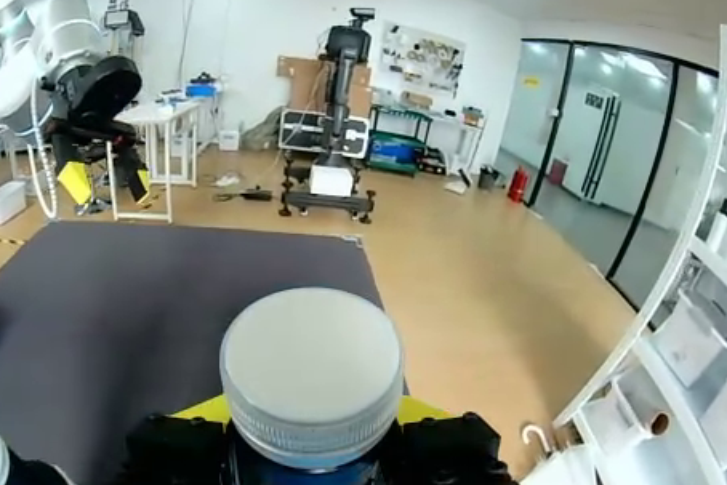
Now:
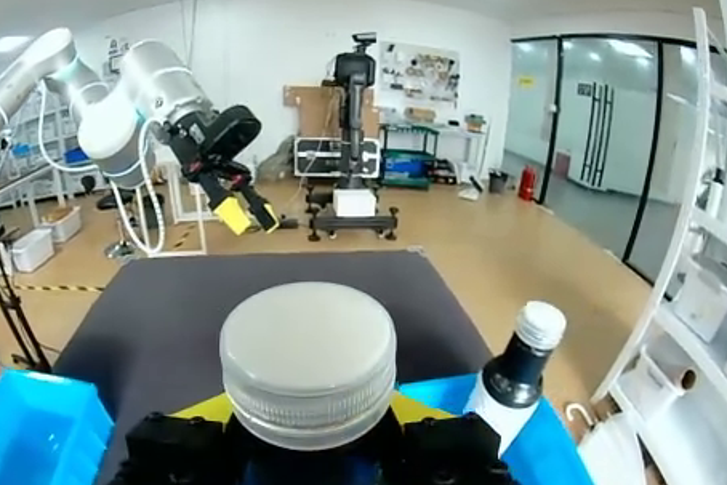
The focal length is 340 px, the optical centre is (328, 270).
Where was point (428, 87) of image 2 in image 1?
[428, 73]
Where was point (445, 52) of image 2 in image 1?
[451, 40]
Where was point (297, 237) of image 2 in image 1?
[268, 211]
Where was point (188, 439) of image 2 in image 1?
on the gripper
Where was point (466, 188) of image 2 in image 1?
[454, 180]
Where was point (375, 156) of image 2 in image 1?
[363, 136]
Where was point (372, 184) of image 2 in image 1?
[356, 164]
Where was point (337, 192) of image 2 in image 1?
[314, 168]
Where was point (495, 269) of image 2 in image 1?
[470, 268]
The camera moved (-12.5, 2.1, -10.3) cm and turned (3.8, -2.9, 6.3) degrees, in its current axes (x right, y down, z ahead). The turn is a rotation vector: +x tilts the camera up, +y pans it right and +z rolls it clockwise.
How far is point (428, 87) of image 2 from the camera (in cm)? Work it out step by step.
Same point in image 1: (428, 73)
Lens distortion: too large to triangulate
Depth ≈ 391.2 cm
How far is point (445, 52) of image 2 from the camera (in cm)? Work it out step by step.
Same point in image 1: (451, 40)
Lens distortion: too large to triangulate
Depth ≈ 365.3 cm
